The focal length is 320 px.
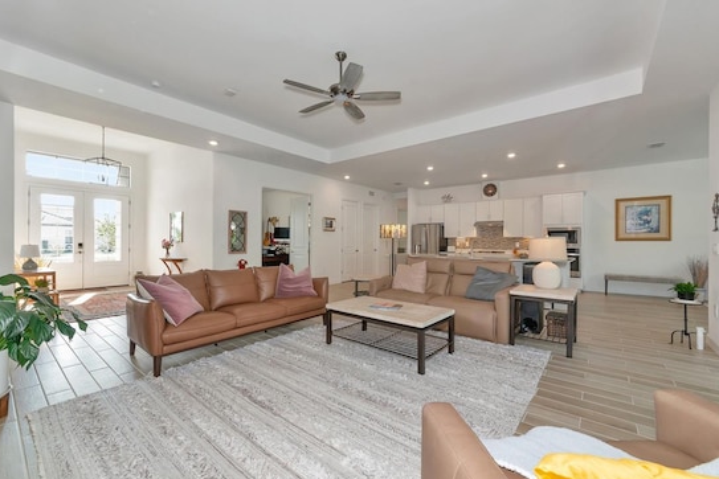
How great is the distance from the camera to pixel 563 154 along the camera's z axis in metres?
5.80

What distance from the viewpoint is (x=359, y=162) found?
6.37 m

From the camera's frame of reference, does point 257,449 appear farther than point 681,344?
No

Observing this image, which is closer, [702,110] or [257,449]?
[257,449]

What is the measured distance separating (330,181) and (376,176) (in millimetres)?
1230

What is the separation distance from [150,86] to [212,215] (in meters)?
2.48

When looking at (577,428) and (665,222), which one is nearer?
(577,428)

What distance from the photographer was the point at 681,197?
6.48 metres

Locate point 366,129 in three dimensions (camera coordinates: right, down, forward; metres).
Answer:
(0.10, -1.82, 5.26)

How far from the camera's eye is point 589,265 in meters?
7.36

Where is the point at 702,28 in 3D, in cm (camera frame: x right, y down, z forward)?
(257, -158, 239)

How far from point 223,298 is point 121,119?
2.77 metres

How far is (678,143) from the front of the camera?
5.24 metres

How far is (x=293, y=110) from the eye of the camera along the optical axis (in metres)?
4.53

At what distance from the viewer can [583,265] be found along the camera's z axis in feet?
24.0

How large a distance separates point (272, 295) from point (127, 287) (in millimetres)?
5692

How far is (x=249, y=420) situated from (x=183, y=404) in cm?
59

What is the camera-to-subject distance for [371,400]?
2.42m

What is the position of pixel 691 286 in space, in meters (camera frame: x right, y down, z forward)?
(3.82, 0.54, 3.67)

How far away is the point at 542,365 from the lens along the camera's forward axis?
305 centimetres

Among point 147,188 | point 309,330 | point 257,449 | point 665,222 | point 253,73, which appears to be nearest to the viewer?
point 257,449

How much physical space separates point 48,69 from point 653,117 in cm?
693

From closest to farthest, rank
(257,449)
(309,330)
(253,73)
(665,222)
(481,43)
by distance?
(257,449)
(481,43)
(253,73)
(309,330)
(665,222)
